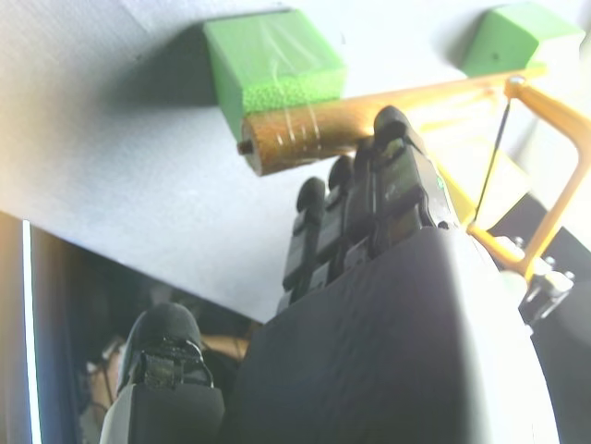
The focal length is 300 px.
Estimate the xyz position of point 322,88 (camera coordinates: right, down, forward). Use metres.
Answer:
(0.003, -0.071, 0.147)

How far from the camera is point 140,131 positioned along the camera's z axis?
0.678 ft

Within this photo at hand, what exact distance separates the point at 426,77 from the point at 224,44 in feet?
0.683

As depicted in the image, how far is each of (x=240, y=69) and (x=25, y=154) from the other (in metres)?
0.157

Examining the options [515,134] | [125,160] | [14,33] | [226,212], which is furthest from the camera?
[515,134]

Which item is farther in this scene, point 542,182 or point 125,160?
point 542,182

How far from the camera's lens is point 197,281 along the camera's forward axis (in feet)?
1.304

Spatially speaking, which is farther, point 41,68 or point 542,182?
point 542,182

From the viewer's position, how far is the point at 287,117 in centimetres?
13.9

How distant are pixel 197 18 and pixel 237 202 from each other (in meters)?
0.164

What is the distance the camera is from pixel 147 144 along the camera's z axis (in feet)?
0.711

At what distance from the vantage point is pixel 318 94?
0.148 m

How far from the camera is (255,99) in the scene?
0.446ft

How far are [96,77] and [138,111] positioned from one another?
0.095ft

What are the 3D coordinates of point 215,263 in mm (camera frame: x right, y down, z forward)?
(-126, 34, 382)

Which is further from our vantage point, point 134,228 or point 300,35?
point 134,228

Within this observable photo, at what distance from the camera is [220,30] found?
159 mm

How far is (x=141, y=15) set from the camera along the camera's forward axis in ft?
0.515

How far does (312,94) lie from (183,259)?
26.4cm

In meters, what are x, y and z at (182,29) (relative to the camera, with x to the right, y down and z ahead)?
(-0.076, -0.117, 0.170)

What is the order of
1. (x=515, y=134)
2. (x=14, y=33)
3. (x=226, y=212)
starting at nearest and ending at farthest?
(x=14, y=33) → (x=226, y=212) → (x=515, y=134)

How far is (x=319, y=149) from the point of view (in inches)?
5.71

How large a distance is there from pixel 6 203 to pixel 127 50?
13.9 centimetres
